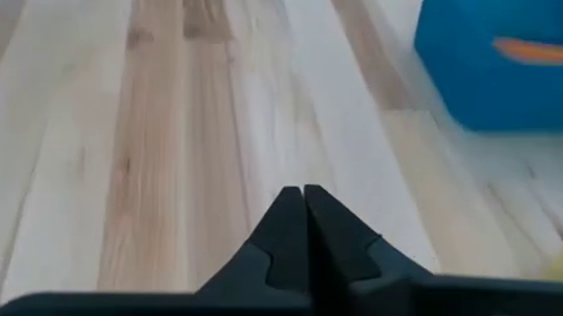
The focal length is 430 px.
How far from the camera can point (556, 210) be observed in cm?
27.1

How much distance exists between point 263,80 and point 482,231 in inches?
6.64

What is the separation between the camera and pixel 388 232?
24.6cm

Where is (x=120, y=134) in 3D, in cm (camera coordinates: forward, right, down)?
(26.4, -10.1, -1.5)

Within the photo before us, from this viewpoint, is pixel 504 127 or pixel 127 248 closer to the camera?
pixel 127 248

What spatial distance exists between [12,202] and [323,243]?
212mm

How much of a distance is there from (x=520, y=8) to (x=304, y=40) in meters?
0.185

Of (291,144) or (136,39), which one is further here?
(136,39)

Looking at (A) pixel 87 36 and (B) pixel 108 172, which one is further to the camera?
(A) pixel 87 36

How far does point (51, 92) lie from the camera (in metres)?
0.278

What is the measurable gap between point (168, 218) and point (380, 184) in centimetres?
12.6

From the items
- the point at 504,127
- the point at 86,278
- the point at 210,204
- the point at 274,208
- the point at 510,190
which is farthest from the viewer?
the point at 504,127

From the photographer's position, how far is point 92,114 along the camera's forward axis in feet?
0.889

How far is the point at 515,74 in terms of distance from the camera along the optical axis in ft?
0.854

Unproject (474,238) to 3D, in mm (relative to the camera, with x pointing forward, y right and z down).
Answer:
(251, 106, 44)

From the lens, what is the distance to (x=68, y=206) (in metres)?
0.228

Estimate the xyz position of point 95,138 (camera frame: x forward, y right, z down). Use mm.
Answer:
(259, -115, -12)

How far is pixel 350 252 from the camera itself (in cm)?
7.2

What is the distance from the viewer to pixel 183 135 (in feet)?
0.885

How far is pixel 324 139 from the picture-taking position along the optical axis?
0.283 meters

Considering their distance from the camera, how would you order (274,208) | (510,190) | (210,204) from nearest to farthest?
(274,208) → (210,204) → (510,190)

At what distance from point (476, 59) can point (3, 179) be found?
0.951 feet
